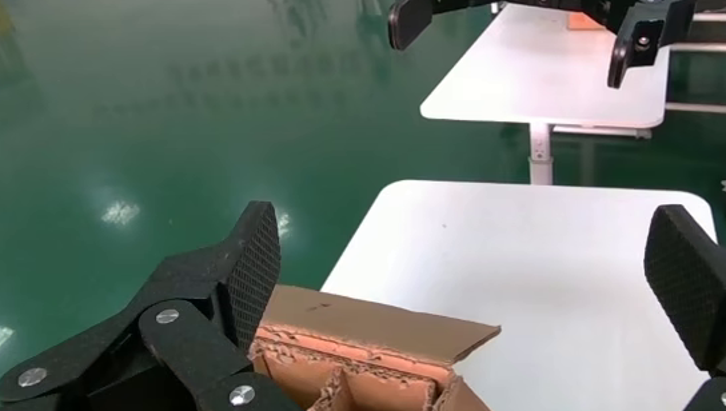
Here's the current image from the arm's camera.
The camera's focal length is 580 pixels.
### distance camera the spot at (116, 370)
0.109 m

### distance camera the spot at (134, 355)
0.112 m

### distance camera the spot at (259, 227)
0.149 m

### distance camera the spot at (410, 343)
0.434 m

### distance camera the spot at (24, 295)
2.053 m

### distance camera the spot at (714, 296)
0.115 m

